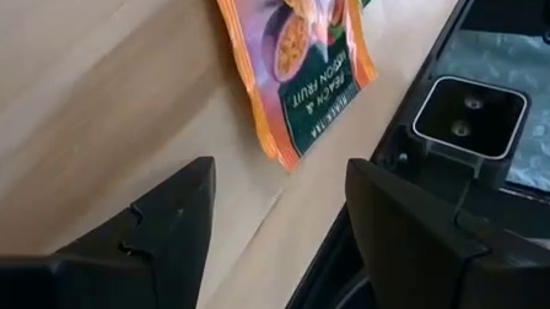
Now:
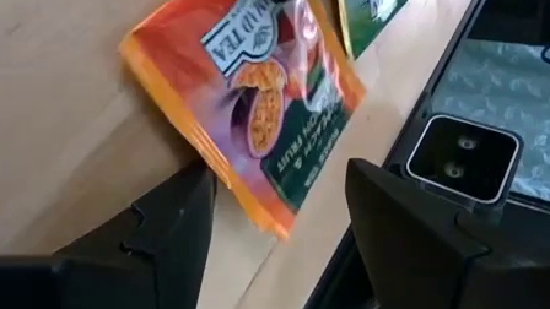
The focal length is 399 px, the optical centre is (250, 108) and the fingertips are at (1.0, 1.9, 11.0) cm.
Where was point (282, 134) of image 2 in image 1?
[302, 69]
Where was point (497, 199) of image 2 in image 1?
[505, 155]
